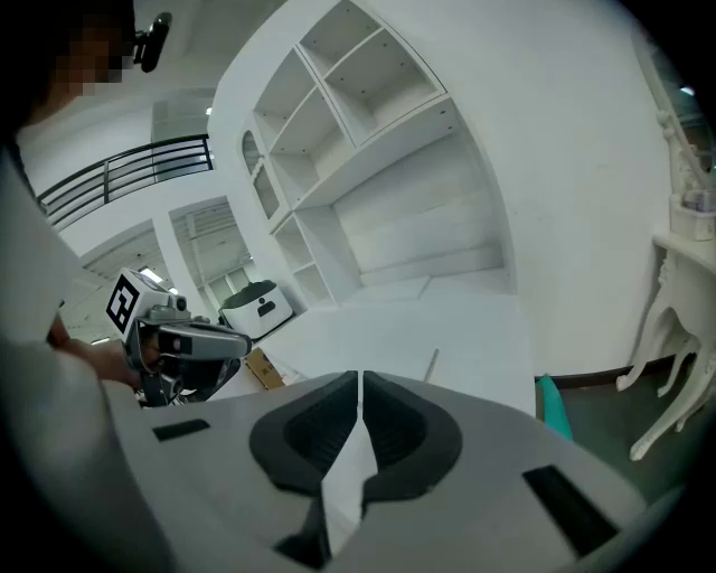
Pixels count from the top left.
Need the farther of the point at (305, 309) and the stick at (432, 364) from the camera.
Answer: the point at (305, 309)
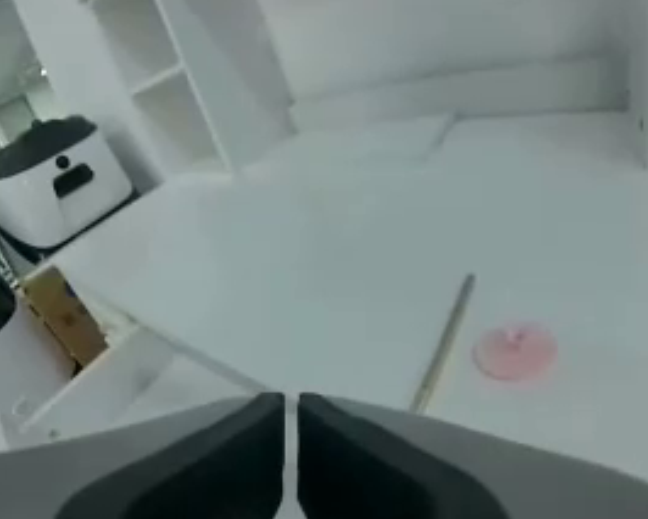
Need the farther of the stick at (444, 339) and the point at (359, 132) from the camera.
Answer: the point at (359, 132)
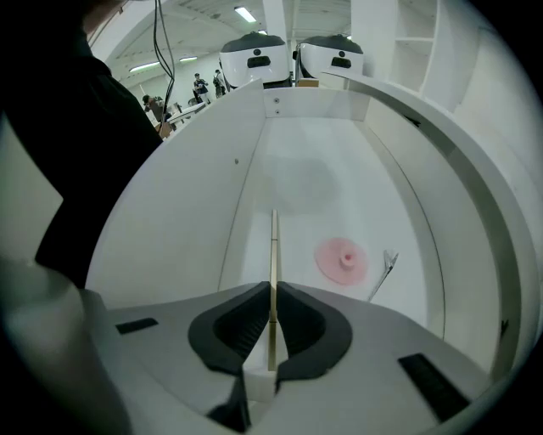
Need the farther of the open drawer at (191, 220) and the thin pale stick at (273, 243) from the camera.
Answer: the thin pale stick
